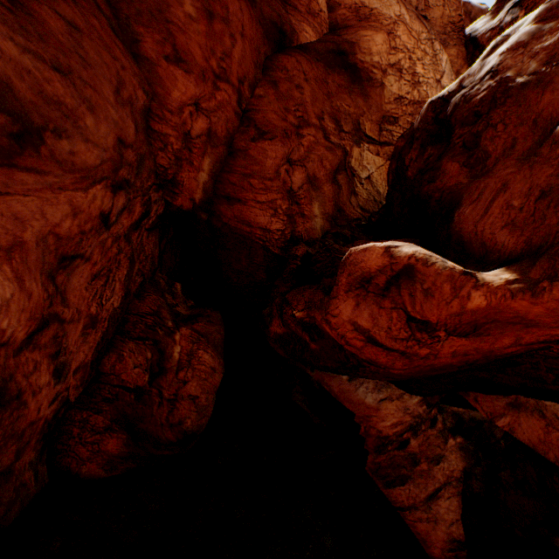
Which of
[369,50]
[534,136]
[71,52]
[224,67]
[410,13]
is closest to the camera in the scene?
[534,136]

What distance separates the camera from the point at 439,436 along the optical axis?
11.7 metres

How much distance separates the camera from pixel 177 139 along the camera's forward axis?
12.4 m

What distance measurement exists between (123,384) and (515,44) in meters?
16.7

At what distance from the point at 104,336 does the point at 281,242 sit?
29.1 feet

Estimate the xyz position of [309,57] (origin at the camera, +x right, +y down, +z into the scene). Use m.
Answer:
(1.41, -10.38, 13.05)

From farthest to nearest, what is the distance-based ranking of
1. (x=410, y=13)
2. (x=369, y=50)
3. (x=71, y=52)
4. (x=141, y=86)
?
(x=410, y=13)
(x=369, y=50)
(x=141, y=86)
(x=71, y=52)

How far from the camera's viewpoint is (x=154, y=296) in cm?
1386

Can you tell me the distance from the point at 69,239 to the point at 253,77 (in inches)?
410

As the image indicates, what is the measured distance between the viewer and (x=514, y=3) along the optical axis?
675 inches

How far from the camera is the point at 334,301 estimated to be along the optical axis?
7.68 metres

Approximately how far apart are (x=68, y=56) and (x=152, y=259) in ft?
26.7

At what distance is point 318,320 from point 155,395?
8.15 metres

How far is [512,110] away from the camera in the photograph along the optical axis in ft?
20.5

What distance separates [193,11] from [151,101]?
3.72 meters

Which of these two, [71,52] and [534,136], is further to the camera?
[71,52]

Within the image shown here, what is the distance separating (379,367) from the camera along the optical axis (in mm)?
8141

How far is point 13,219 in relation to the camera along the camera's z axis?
766 cm

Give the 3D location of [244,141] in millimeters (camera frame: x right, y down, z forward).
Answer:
(-1661, -6621, 13453)

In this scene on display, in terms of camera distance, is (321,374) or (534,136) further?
(321,374)

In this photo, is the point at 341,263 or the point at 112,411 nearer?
the point at 341,263

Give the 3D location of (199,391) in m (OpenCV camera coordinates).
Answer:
(-3.72, 5.22, 13.01)

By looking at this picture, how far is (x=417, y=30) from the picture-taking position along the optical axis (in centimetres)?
1428
